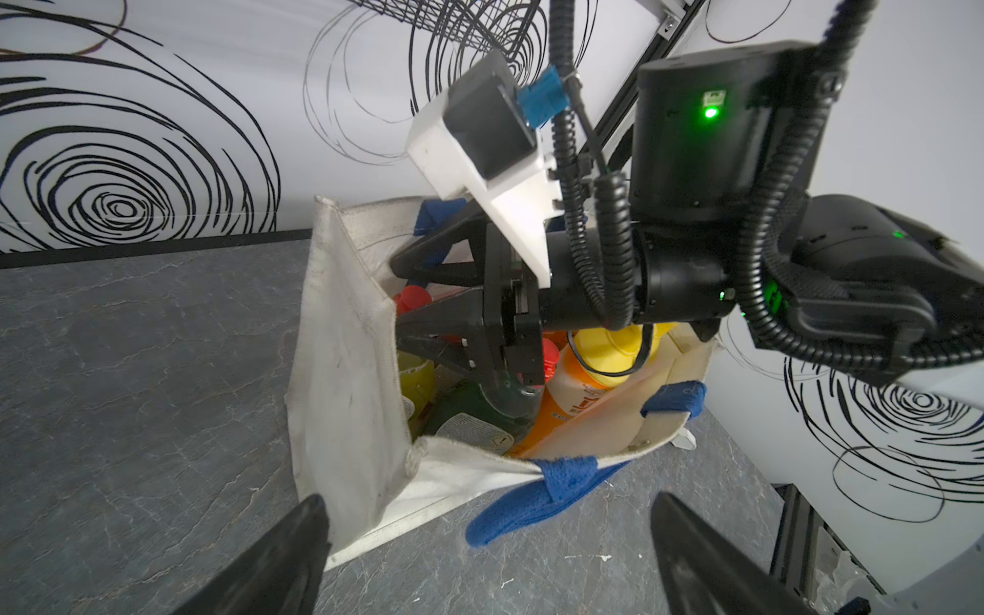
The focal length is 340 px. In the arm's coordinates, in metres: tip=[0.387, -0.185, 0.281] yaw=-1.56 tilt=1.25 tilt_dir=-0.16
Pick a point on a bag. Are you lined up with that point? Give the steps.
Bag: pixel (353, 413)
Where the gripper would land if lowered vertically: (338, 600)
Offset right in the image ≈ -0.035 m, after correcting for the viewing angle (in raw pixels, the point is right of the landing spot)
Offset up in the image ≈ 0.066 m
Image right, in the arm's axes = (cos(yaw), sin(yaw)) = (cos(-1.56), sin(-1.56)) = (0.011, -1.000)
Image up, in the arm's axes = (-sin(yaw), cos(yaw)) = (1.000, 0.011)
Move = offset right × image right + offset up × image up = -0.035 × (0.011, -1.000) + 0.066 × (1.000, 0.011) = (0.066, 0.036) m
New position = tip + move = (0.387, -0.185) + (0.066, 0.036) = (0.453, -0.149) m
Length of the move = √(0.066² + 0.036²) = 0.075 m
Lined up (within 0.02 m)? 0.075 ≥ 0.02, so no
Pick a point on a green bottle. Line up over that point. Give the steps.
Green bottle: pixel (487, 417)
Where the gripper would land if lowered vertically: (338, 600)
Offset right in the image ≈ 0.068 m
Offset up in the image ≈ 0.103 m
Image right, in the arm's axes = (cos(yaw), sin(yaw)) = (cos(-1.56), sin(-1.56)) = (0.011, -1.000)
Image up, in the arm's axes = (-sin(yaw), cos(yaw)) = (1.000, 0.011)
Move = offset right × image right + offset up × image up = 0.068 × (0.011, -1.000) + 0.103 × (1.000, 0.011) = (0.104, -0.067) m
New position = tip + move = (0.387, -0.185) + (0.104, -0.067) = (0.491, -0.252) m
Length of the move = √(0.104² + (-0.067)²) = 0.124 m
Lined up before the move (within 0.02 m)? 0.124 ≥ 0.02, so no
